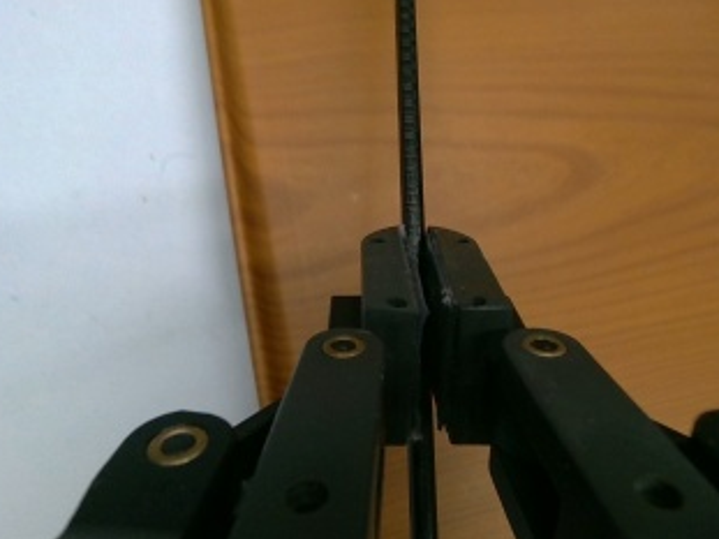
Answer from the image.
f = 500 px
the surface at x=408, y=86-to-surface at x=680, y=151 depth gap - 6.4 centimeters.
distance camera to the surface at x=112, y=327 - 12.8 centimeters.
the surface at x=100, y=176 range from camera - 14.0 centimeters.
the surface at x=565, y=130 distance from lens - 16.6 centimeters.
